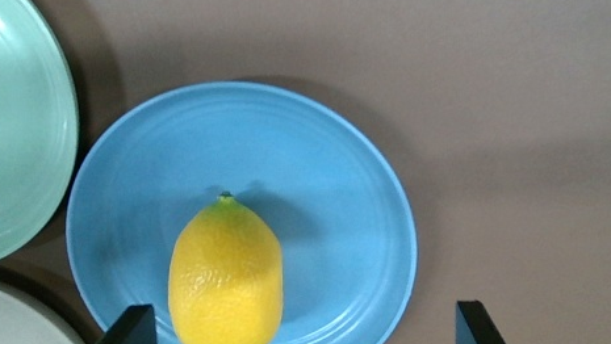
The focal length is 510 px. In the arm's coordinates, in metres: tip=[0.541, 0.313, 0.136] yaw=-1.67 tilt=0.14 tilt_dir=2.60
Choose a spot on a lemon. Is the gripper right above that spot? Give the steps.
Lemon: pixel (226, 280)
Spot straight below the gripper: (332, 175)
Gap right in the picture ≈ -0.051 m
Gap up in the picture ≈ -0.039 m
Picture right, in the arm's axes = (cos(yaw), sin(yaw)) = (cos(-1.67), sin(-1.67)) = (-0.099, -0.995)
Picture up, in the arm's axes = (-sin(yaw), cos(yaw)) = (0.995, -0.099)
Move = gap right × picture right + gap up × picture up = -0.051 × (-0.099, -0.995) + (-0.039) × (0.995, -0.099) = (-0.034, 0.055) m
Goal = tip + move = (0.541, 0.313) + (-0.034, 0.055) = (0.507, 0.368) m
Distance to move = √((-0.034)² + 0.055²) = 0.065 m
Lined up (within 0.02 m)? 0.065 ≥ 0.02, so no
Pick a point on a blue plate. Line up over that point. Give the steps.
Blue plate: pixel (351, 201)
Spot straight below the gripper: (332, 175)
Gap right in the picture ≈ 0.010 m
Gap up in the picture ≈ -0.016 m
Picture right, in the arm's axes = (cos(yaw), sin(yaw)) = (cos(-1.67), sin(-1.67)) = (-0.099, -0.995)
Picture up, in the arm's axes = (-sin(yaw), cos(yaw)) = (0.995, -0.099)
Move = gap right × picture right + gap up × picture up = 0.010 × (-0.099, -0.995) + (-0.016) × (0.995, -0.099) = (-0.017, -0.008) m
Goal = tip + move = (0.541, 0.313) + (-0.017, -0.008) = (0.524, 0.305) m
Distance to move = √((-0.017)² + (-0.008)²) = 0.019 m
Lined up to begin with (within 0.02 m)? 0.019 < 0.02, so yes
